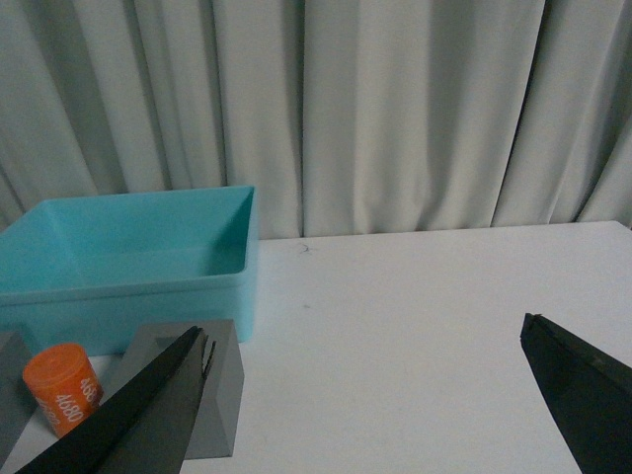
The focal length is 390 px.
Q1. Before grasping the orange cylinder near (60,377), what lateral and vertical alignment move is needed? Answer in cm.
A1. 22.2 to the left, 19.2 down

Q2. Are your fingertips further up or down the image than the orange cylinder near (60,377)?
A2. up

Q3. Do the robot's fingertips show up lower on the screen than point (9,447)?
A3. no

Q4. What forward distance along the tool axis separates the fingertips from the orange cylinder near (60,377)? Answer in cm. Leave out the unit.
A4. 14.8

